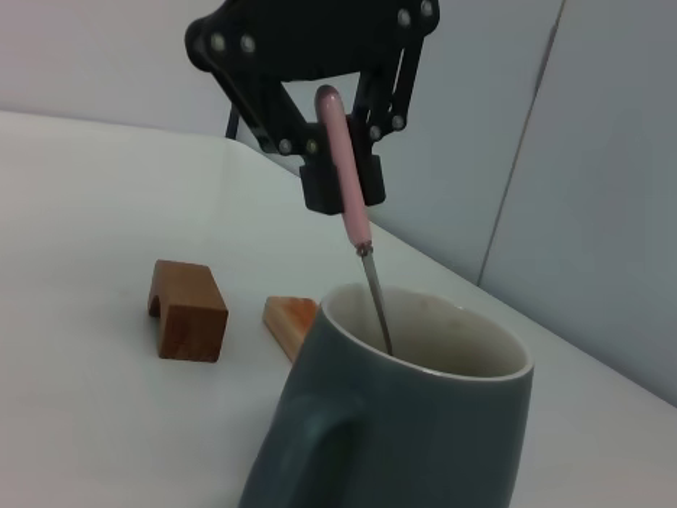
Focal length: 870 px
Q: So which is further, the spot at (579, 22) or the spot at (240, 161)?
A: The spot at (240, 161)
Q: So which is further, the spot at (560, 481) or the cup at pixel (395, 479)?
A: The spot at (560, 481)
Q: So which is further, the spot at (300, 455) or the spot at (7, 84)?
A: The spot at (7, 84)
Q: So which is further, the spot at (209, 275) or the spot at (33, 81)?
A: The spot at (33, 81)
